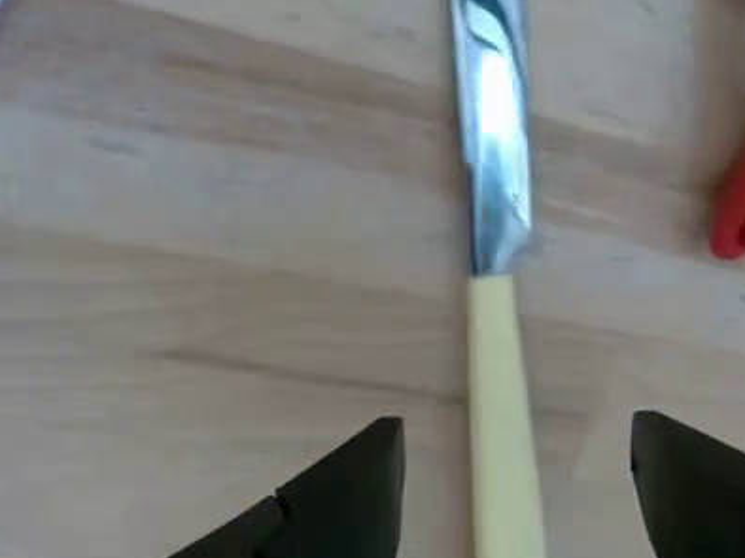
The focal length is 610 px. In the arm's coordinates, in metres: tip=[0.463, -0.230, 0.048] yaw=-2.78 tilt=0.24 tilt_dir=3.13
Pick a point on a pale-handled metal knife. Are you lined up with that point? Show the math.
Pale-handled metal knife: pixel (496, 347)
Going straight down, the gripper lands at: (455, 325)
Error right in the image ≈ 0.010 m
Error up in the image ≈ -0.006 m
Image right, in the arm's axes = (cos(yaw), sin(yaw)) = (cos(-2.78), sin(-2.78)) = (-0.935, -0.354)
Image up, in the arm's axes = (-sin(yaw), cos(yaw)) = (0.354, -0.935)
Move = error right × image right + error up × image up = 0.010 × (-0.935, -0.354) + (-0.006) × (0.354, -0.935) = (-0.011, 0.002) m
Target = tip + move = (0.463, -0.230) + (-0.011, 0.002) = (0.452, -0.228) m
Distance to move = √((-0.011)² + 0.002²) = 0.011 m
Lined up (within 0.02 m)? 0.011 < 0.02, so yes
